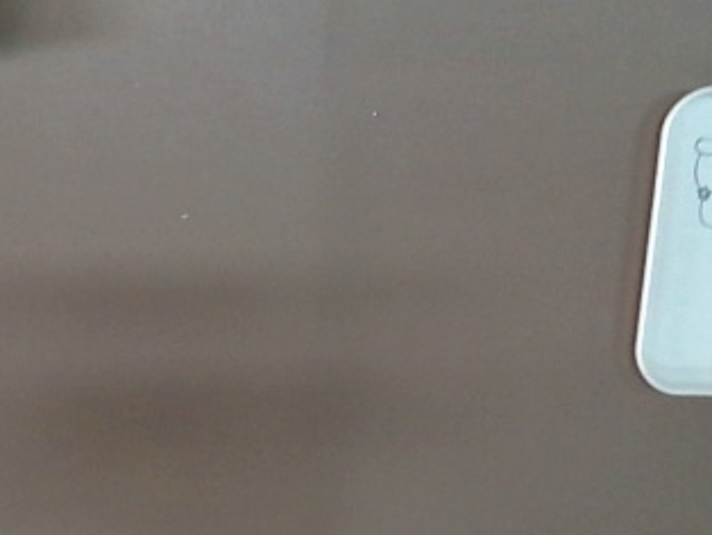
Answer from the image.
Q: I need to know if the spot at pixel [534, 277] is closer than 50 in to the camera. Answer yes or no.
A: yes
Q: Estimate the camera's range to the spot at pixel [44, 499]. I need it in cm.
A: That's 60.9 cm.
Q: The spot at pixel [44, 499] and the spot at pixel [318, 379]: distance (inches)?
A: It comes to 8.4 in.
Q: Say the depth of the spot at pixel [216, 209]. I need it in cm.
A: The spot at pixel [216, 209] sits about 58.8 cm away.
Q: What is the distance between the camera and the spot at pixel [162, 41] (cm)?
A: Maybe 56.0 cm.
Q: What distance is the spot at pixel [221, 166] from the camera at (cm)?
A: I'd estimate 58.3 cm.
